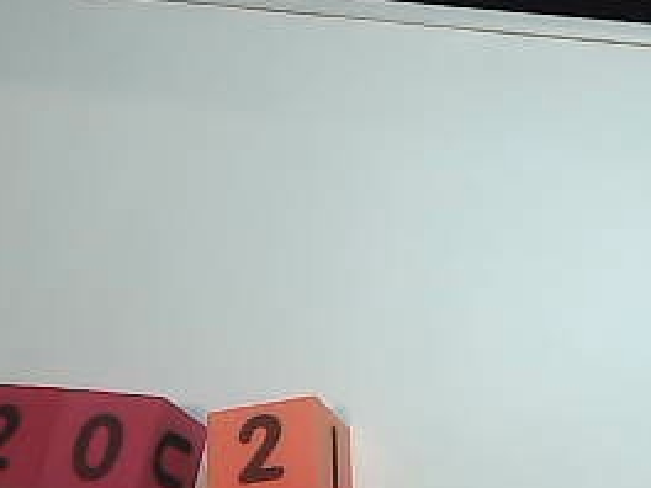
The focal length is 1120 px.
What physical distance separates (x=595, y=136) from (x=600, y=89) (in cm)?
2.9

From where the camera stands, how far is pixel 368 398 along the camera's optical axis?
0.55 metres

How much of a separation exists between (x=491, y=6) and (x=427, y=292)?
18.0cm

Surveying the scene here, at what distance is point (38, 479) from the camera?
1.752 feet

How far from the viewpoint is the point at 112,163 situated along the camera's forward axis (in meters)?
0.68

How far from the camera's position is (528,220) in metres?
0.57

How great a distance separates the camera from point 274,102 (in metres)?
0.66

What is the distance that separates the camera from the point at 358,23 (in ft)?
2.19

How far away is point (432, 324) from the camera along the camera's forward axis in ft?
1.84

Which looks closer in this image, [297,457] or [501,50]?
[297,457]

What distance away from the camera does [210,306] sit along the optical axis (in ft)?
2.00

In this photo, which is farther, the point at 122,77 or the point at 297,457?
the point at 122,77

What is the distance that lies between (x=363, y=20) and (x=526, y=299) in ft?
0.68

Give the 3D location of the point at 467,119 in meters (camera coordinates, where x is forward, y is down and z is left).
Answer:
(0.613, -0.068, -0.077)

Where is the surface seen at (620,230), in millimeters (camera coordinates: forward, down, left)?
(551, -8, -147)

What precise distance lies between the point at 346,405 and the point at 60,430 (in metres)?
0.13

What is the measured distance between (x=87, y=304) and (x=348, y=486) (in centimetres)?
19.2

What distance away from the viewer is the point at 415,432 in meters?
0.54

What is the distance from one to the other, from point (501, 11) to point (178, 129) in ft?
0.64

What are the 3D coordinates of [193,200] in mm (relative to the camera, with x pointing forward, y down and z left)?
(645, -23, 71)

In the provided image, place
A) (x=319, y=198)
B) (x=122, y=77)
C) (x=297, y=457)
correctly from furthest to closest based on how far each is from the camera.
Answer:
(x=122, y=77), (x=319, y=198), (x=297, y=457)

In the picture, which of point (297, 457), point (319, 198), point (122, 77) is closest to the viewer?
point (297, 457)

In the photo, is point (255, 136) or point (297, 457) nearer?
point (297, 457)
